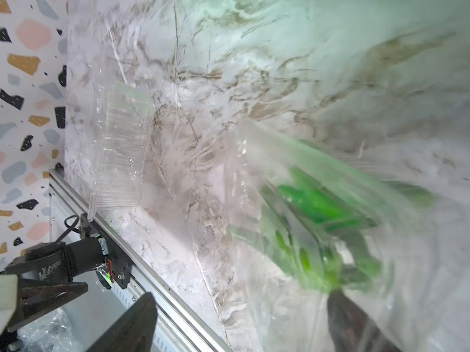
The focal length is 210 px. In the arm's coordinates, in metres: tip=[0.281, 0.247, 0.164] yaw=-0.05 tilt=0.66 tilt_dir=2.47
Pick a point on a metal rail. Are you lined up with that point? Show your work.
Metal rail: at (203, 343)
Where the gripper would land if lowered straight down: (319, 223)
Error right in the picture ≈ -0.173 m
Error up in the picture ≈ -0.213 m
Picture right, in the arm's axes = (cos(yaw), sin(yaw)) = (cos(-0.05), sin(-0.05)) = (0.999, -0.050)
Picture up, in the arm's axes = (-sin(yaw), cos(yaw)) = (0.050, 0.999)
Move = error right × picture right + error up × picture up = -0.173 × (0.999, -0.050) + (-0.213) × (0.050, 0.999) = (-0.183, -0.204) m
Goal = tip + move = (0.281, 0.247) + (-0.183, -0.204) = (0.098, 0.043) m
Length of the move = √((-0.183)² + (-0.204)²) = 0.274 m
Lined up (within 0.02 m)? 0.274 ≥ 0.02, so no
